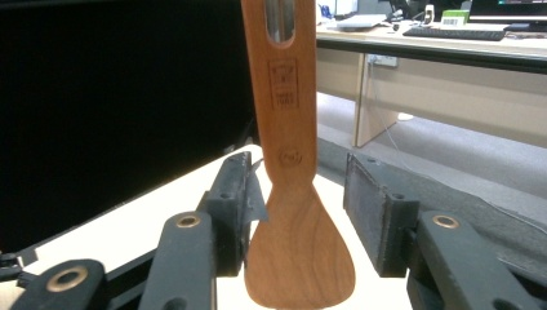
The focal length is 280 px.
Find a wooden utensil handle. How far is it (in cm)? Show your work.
Location: (281, 61)
Edge pixels: (255, 93), (315, 90)
Apparent size = sqrt((315 - 255)^2 + (93 - 90)^2) = 60 px
Real size ≈ 1.9 cm
Distance = focal length * real size / apparent size = 280 * 1.9 / 60 = 8.9 cm
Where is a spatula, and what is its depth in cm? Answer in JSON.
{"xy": [298, 271], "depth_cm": 10.4}
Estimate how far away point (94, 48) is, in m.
0.63
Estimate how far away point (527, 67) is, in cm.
83.9
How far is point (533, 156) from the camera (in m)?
1.71
